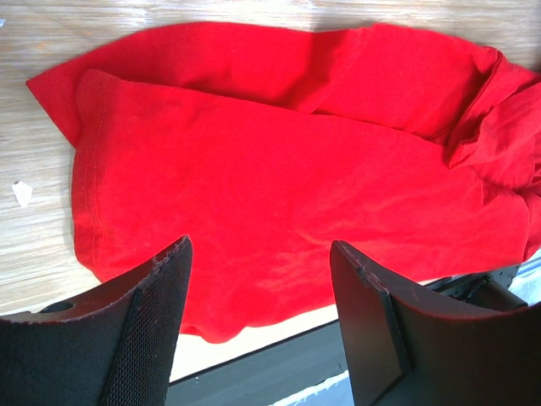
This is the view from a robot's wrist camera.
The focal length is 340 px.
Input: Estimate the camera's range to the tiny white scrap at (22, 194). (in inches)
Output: 7.7 in
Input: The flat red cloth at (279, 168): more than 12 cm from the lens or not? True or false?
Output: true
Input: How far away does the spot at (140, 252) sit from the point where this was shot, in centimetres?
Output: 22.1 cm
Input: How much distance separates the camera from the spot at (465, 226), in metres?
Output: 0.384 m
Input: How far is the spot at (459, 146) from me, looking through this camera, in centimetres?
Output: 30.9 cm
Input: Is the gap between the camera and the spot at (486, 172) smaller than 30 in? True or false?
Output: true
